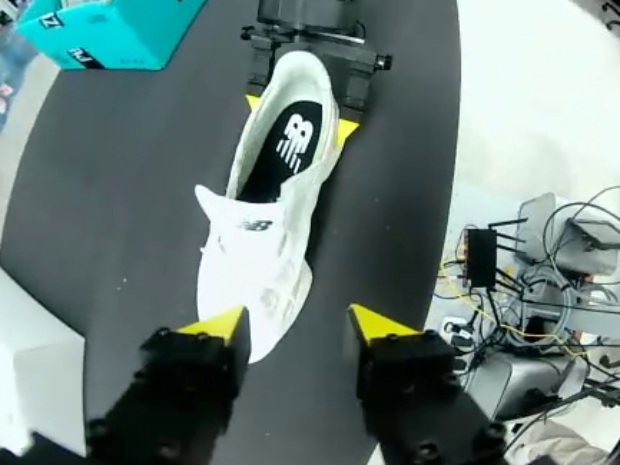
Q: Length of the straight line joining the surface at 120,374 and the surface at 102,189?
A) 254 mm
B) 146 mm
A: A
Q: Which of the two, the surface at 120,374 or the surface at 471,148, is further from the camera?
A) the surface at 471,148
B) the surface at 120,374
A: A
Q: is the camera less than 200 mm away from the surface at 413,182
A) Yes
B) No
A: B
Q: Seen from the camera, which is farther off, the surface at 102,189 or the surface at 315,120?
A) the surface at 102,189
B) the surface at 315,120
A: A
